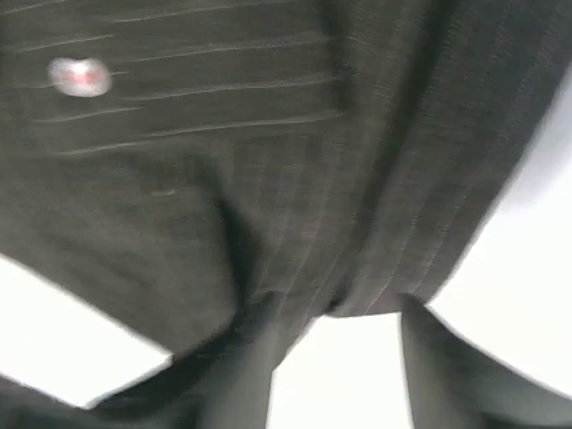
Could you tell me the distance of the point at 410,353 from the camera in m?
0.113

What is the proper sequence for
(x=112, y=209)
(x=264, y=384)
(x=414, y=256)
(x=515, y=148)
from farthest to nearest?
(x=112, y=209), (x=414, y=256), (x=515, y=148), (x=264, y=384)

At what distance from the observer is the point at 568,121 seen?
0.503 ft

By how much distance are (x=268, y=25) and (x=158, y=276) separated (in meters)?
0.119

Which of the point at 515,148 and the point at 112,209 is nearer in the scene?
the point at 515,148

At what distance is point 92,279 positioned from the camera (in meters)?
0.243

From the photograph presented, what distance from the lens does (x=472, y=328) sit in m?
0.210

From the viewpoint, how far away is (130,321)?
0.832ft

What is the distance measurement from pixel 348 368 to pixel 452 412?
189 millimetres

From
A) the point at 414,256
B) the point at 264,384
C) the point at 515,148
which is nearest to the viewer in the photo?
the point at 264,384

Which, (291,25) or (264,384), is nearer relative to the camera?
(264,384)

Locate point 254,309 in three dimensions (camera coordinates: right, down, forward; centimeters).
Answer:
(-0.8, 2.3, 12.8)

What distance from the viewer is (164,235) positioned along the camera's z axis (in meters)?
0.205

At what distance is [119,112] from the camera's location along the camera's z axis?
0.598 feet

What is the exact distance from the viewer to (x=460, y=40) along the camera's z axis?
130 millimetres

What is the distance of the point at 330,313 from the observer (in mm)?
209

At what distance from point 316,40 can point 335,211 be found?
59mm

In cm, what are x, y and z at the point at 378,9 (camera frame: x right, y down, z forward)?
(2.4, -5.2, 13.5)

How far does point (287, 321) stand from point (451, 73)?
0.119 meters

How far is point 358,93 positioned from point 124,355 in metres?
0.229

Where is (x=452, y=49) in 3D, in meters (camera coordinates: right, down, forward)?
(0.042, -0.042, 0.132)

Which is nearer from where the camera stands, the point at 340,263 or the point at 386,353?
the point at 340,263

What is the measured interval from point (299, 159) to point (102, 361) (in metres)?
0.218
